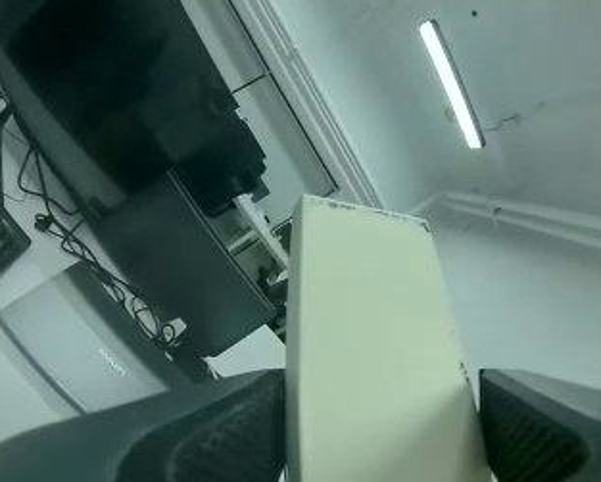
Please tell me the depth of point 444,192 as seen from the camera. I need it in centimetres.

334.4 centimetres

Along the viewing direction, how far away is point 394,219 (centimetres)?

10.5 centimetres

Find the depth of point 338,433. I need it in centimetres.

6.9 centimetres

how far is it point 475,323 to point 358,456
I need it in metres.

2.390 metres

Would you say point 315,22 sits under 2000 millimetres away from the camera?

No

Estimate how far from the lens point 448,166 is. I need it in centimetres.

341.0 centimetres

